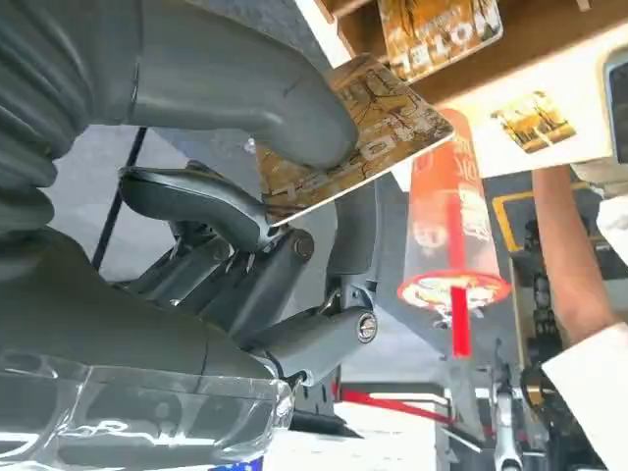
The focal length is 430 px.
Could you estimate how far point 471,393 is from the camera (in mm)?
2750

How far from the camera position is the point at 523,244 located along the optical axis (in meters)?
2.218

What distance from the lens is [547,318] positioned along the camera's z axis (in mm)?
1885

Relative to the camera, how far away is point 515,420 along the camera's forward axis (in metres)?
1.641

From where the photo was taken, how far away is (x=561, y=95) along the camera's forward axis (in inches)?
15.14

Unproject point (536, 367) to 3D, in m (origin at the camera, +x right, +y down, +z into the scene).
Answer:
(0.972, 0.578, 1.778)

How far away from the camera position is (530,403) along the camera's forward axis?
1700mm

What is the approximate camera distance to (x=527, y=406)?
1.727 m

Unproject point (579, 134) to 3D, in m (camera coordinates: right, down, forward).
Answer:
(0.281, -0.107, 0.428)

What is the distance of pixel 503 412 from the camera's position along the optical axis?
165.3cm
